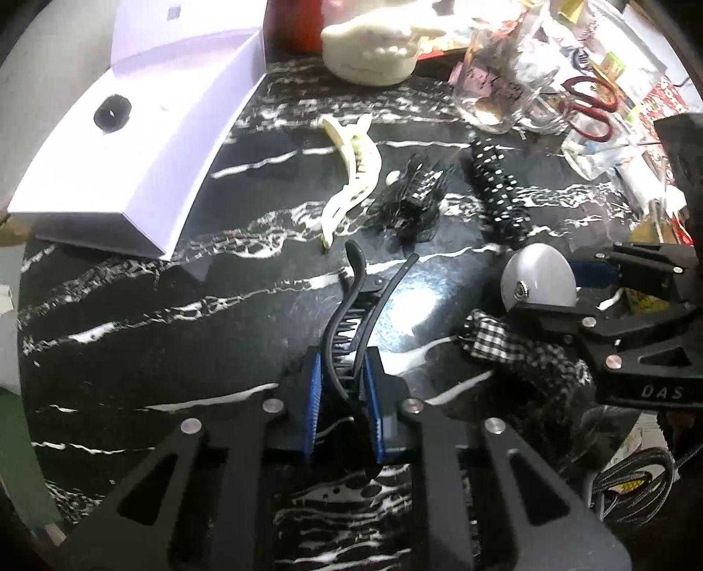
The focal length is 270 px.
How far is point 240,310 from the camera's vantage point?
146 millimetres

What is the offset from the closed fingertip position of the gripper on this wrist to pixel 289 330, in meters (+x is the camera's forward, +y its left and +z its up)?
(0.015, 0.029, 0.008)

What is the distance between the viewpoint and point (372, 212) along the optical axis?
0.173 metres

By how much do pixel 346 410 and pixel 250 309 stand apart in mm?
78

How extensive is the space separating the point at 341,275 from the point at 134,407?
0.530ft

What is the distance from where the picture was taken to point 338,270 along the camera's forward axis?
159mm

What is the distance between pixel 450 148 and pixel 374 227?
0.115 meters

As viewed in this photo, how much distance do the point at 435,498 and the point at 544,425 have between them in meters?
0.167

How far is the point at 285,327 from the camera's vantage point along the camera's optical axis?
146 mm

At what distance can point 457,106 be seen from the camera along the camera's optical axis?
0.217m

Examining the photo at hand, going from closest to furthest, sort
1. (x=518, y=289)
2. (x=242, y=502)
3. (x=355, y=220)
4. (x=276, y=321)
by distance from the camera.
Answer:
1. (x=242, y=502)
2. (x=518, y=289)
3. (x=276, y=321)
4. (x=355, y=220)

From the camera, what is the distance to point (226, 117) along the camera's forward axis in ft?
0.589

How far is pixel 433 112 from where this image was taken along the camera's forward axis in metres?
0.219

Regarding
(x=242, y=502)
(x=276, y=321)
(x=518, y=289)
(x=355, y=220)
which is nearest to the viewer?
(x=242, y=502)

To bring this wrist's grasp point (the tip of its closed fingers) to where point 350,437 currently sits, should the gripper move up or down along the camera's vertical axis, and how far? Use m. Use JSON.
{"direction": "down", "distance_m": 0.050}

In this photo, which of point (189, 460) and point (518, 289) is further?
point (518, 289)

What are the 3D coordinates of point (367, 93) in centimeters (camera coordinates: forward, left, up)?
(21.9, -2.3, 18.5)

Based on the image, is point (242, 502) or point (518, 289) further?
point (518, 289)

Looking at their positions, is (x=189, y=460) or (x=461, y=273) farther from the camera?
(x=461, y=273)

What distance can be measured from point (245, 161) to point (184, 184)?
0.051 metres

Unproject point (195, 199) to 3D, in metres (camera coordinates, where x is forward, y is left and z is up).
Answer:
(0.167, 0.106, 0.059)

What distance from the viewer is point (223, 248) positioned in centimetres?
15.7

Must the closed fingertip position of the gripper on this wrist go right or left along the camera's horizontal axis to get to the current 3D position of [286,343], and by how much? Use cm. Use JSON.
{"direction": "left", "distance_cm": 3.1}

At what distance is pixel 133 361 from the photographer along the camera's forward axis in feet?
0.422

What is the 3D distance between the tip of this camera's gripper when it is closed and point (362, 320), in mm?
20

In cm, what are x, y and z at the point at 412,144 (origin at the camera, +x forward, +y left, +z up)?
(19.9, -5.8, 11.3)

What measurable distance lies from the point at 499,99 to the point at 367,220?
0.591 ft
